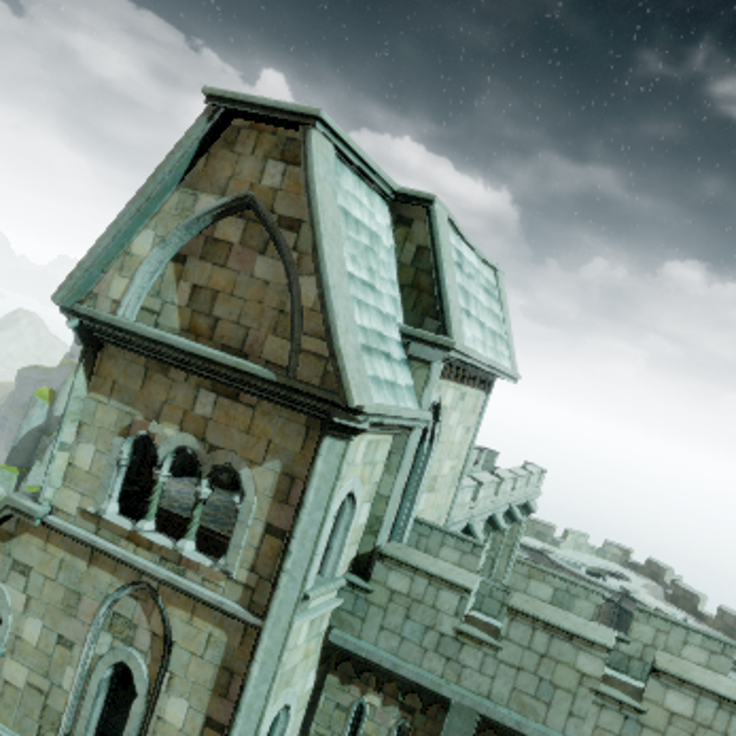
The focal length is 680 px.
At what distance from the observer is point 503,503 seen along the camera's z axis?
89.2 feet

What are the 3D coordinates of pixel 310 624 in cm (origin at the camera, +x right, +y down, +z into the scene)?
(-106, 502, 1314)

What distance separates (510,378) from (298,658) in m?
9.62

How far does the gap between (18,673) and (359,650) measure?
6.80 m

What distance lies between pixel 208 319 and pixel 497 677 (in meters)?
8.65

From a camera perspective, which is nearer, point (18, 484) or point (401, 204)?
point (401, 204)

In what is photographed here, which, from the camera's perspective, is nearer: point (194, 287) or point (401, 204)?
point (194, 287)

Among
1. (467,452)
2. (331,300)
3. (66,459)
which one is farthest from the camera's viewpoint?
(467,452)

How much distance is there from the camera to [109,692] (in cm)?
1341

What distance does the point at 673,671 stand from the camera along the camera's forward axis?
11146 millimetres

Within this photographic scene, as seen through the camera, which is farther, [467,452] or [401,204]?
[467,452]

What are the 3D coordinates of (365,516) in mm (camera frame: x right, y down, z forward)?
(14, 3117, 14075)

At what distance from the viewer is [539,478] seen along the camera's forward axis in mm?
34448

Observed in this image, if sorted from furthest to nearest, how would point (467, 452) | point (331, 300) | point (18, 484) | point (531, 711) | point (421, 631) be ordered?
point (18, 484)
point (467, 452)
point (421, 631)
point (531, 711)
point (331, 300)

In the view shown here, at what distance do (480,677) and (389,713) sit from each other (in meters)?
2.21

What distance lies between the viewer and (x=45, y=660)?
13.8 meters

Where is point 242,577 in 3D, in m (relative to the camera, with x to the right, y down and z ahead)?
(-2.17, 3.77, 12.23)

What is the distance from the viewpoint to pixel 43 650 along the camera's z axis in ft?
45.4

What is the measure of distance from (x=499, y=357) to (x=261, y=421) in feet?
25.6

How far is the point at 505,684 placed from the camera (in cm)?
1230

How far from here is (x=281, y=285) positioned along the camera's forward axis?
12501 mm

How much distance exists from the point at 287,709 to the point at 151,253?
30.2 feet

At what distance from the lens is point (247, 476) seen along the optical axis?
487 inches
